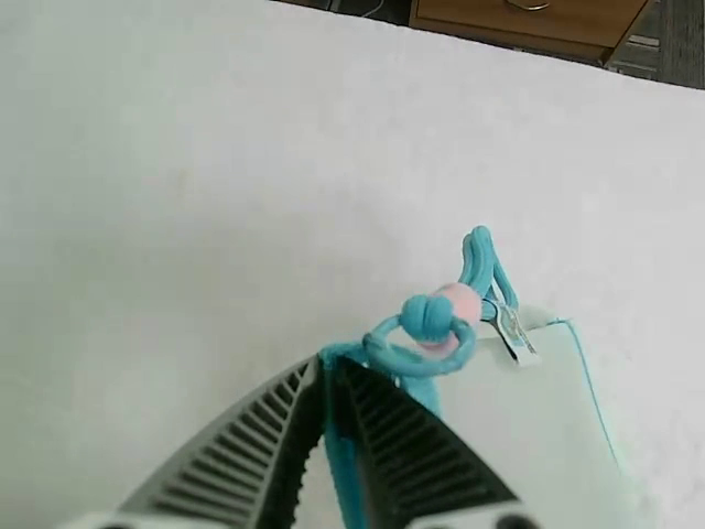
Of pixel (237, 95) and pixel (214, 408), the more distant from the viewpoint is pixel (237, 95).
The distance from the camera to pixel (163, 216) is 29.3 cm.
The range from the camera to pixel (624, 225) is 29.3 cm.
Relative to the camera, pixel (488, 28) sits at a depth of 111.8 cm.
